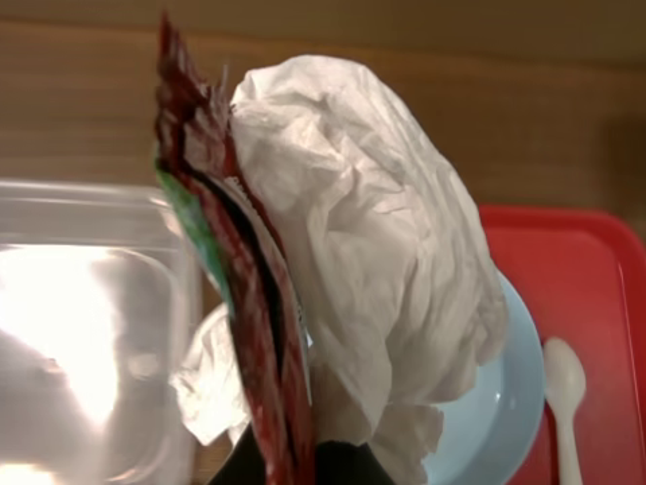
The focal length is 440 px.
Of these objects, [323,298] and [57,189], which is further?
[57,189]

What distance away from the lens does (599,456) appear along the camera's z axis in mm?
314

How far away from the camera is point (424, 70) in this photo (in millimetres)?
356

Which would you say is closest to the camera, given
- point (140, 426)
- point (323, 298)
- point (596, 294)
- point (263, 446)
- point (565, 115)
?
point (263, 446)

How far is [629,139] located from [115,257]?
1.363 feet

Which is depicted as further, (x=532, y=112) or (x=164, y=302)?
(x=532, y=112)

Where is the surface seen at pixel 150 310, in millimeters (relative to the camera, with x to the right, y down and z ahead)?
(-117, 46, 290)

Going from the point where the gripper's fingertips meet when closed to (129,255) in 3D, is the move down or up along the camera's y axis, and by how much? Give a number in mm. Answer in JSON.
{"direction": "up", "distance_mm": 25}

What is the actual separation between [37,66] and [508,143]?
366 millimetres

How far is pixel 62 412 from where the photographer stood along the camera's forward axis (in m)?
0.270

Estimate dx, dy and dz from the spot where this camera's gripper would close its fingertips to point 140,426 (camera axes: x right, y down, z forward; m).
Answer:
(-0.114, 0.085, 0.181)

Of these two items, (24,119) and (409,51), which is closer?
(24,119)

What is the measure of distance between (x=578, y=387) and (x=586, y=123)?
8.33 inches

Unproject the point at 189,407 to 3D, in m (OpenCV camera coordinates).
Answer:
(-0.079, 0.097, 0.253)

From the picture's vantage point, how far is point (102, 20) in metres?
0.326

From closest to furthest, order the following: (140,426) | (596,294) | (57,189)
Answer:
1. (140,426)
2. (57,189)
3. (596,294)

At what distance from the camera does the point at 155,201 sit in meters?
0.305

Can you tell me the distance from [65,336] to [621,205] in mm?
426

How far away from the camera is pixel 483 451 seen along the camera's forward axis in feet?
0.959

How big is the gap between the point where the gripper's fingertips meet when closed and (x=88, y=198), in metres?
0.268

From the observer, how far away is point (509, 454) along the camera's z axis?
289 millimetres

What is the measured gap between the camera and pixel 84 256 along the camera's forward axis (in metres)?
0.289

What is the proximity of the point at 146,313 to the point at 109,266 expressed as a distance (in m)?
0.041

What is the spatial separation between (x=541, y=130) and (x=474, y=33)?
9.5 cm

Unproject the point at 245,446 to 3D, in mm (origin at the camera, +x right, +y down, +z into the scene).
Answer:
(-11, 30, 63)

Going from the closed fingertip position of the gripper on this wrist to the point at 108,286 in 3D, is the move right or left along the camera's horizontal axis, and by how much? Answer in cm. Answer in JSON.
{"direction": "left", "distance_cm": 14.1}

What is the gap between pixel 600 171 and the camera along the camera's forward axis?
36.0cm
